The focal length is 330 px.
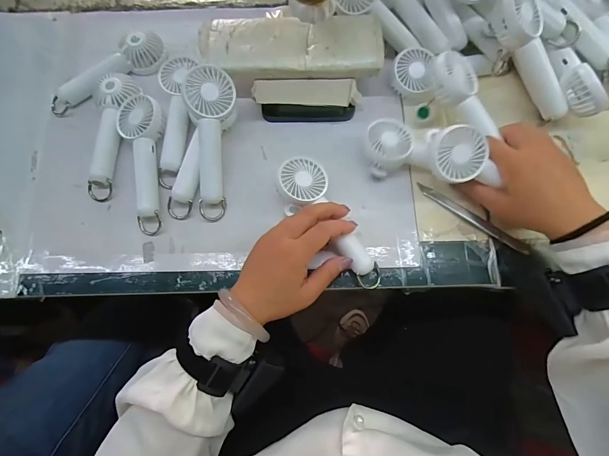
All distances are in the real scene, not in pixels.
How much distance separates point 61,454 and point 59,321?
517 mm

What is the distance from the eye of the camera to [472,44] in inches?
16.63

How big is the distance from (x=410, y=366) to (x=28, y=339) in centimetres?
91.1

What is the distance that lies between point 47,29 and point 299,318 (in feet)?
2.641

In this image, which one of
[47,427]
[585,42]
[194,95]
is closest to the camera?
[194,95]

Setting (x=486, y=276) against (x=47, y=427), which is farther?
(x=47, y=427)

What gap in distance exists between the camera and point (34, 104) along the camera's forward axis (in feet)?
1.436

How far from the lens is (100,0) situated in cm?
48.0

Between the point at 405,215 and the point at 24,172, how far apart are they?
0.460 meters

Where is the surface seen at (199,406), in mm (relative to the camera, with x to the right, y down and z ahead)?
(-96, 163, 300)

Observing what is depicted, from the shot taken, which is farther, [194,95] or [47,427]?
[47,427]

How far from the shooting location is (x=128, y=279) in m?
0.362

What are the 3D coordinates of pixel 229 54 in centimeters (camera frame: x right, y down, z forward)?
(-8.8, -20.5, 38.8)

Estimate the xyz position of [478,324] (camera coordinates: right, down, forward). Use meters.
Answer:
(0.251, 0.141, 0.485)

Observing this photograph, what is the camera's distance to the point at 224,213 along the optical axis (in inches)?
15.26

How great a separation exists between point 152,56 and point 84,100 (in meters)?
0.106

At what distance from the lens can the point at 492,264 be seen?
37.1 cm

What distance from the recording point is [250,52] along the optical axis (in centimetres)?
39.1

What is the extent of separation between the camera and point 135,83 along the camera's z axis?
1.351 ft

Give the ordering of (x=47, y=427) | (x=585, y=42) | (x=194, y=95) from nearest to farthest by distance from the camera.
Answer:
(x=194, y=95) < (x=585, y=42) < (x=47, y=427)

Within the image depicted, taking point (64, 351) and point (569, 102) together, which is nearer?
point (569, 102)

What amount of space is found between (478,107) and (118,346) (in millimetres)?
652

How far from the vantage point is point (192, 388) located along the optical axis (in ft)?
0.979
